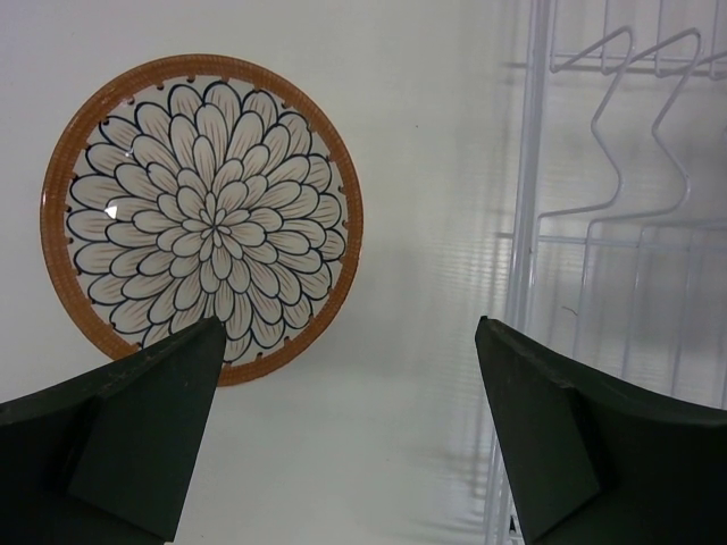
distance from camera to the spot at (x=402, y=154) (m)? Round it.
0.30m
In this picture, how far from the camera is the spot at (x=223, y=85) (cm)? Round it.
28cm
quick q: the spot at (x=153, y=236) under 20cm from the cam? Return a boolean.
false
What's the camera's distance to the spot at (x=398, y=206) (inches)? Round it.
12in
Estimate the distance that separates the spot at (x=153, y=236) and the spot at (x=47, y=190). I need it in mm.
67mm
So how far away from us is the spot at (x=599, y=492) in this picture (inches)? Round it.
3in
